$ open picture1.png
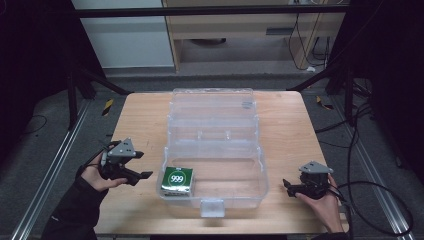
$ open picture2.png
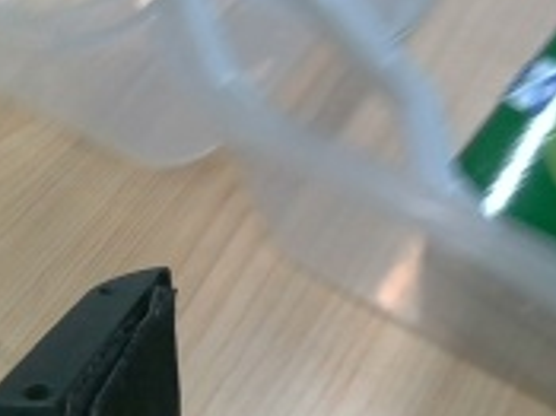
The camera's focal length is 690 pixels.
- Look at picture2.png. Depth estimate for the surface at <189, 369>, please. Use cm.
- ~23.9 centimeters.
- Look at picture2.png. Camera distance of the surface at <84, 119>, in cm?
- ~29.8 centimeters.
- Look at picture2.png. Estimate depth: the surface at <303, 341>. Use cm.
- ~23.7 centimeters.
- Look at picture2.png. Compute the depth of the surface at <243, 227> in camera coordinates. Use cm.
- ~26.2 centimeters.
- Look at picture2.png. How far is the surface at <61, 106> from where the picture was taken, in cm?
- ~30.3 centimeters.
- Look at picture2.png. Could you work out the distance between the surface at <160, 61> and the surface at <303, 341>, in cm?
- ~13.9 centimeters.
